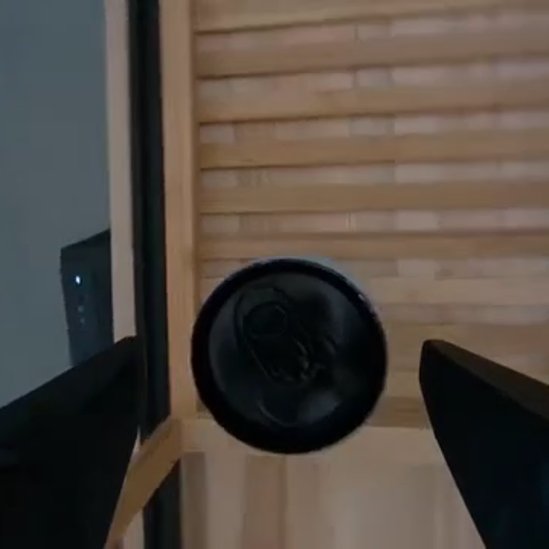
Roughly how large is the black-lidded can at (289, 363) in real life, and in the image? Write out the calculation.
Actual span: about 5.4 cm
Edges: (289, 258), (289, 453)
Apparent span = 453 - 258 = 195 px
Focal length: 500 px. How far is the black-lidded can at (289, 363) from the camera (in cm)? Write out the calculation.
Depth = focal length * actual span / apparent span = 500 * 5.4 / 195 = 13.8 cm
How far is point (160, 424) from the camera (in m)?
0.278
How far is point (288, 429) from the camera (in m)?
0.136
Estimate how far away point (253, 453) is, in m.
0.304
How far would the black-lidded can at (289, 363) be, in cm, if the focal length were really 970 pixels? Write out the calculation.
Depth = focal length * actual span / apparent span = 970 * 5.4 / 195 = 26.9 cm
